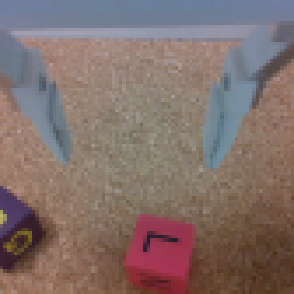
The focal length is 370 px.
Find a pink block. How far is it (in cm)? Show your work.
Position in the image: (159, 250)
Edge pixels: (132, 249), (191, 261)
Size in pixels = sqrt((191 - 132)^2 + (261 - 249)^2) = 60 px
True size ≈ 3.3 cm
Depth = focal length * true size / size in pixels = 370 * 3.3 / 60 = 20.4 cm
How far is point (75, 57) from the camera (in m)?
0.373
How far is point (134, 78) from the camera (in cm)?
35.1
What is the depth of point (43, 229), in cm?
25.8
